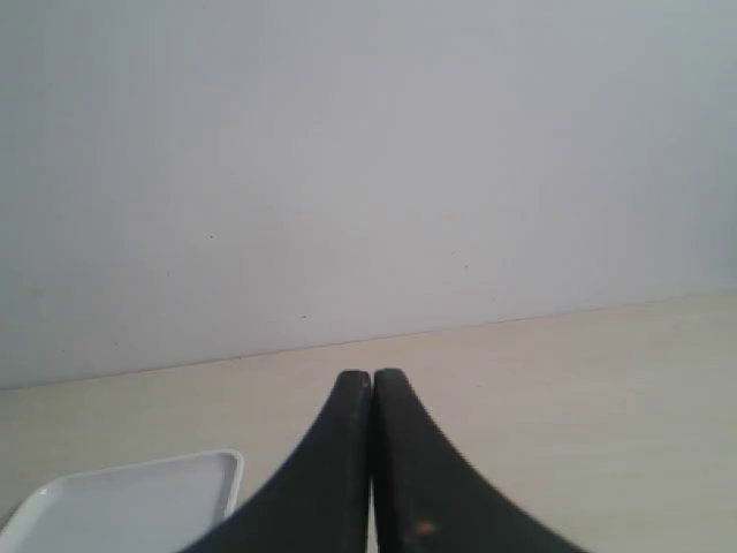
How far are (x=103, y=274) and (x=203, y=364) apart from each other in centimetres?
16.4

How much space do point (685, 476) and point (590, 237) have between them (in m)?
0.31

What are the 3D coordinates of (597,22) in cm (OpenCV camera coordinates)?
(23.8, -23.9, 59.1)

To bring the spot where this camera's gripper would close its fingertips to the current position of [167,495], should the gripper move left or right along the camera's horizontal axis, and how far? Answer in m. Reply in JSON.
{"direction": "left", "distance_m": 0.172}

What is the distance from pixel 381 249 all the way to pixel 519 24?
0.28 m

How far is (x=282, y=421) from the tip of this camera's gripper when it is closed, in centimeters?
48.5

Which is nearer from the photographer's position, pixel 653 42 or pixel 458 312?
pixel 653 42

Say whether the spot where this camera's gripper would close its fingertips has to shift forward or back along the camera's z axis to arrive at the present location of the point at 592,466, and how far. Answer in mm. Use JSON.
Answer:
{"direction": "forward", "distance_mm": 336}

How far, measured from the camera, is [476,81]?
61.1 cm

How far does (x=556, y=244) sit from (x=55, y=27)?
1.956ft

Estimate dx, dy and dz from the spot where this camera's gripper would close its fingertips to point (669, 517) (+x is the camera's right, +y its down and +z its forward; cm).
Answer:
(20.8, 14.8, 27.6)

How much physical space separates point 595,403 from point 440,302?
22.5cm

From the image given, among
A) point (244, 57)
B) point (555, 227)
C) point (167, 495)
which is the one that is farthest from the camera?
point (555, 227)

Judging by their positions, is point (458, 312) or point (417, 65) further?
point (458, 312)

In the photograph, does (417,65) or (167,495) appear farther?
(417,65)

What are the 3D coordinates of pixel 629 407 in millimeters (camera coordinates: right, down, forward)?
(240, 140, 523)

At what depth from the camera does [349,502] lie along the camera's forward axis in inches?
2.78

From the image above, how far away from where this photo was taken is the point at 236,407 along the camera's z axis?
0.62 m

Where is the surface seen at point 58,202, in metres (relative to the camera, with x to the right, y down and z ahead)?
(-0.354, -0.060, 0.657)

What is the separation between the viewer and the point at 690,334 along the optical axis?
63.6 cm

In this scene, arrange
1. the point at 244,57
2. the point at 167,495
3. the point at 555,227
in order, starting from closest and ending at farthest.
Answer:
the point at 167,495 → the point at 244,57 → the point at 555,227

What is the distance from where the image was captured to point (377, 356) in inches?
26.89

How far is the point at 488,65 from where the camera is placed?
1.983 feet

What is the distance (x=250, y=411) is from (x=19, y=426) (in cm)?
27.3

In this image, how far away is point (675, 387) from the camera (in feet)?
1.78

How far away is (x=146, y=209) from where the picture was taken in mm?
661

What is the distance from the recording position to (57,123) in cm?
62.4
